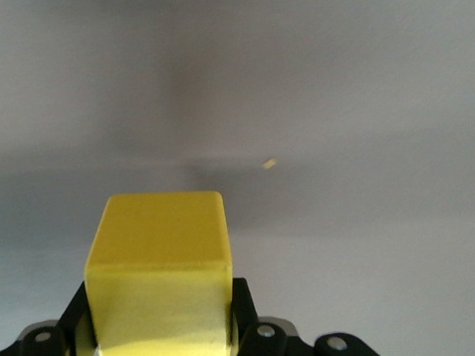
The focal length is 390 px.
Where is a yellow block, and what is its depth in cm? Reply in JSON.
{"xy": [159, 260], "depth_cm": 12.9}
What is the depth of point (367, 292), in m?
0.23
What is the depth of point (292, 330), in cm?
12.2
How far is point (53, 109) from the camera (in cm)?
19.1
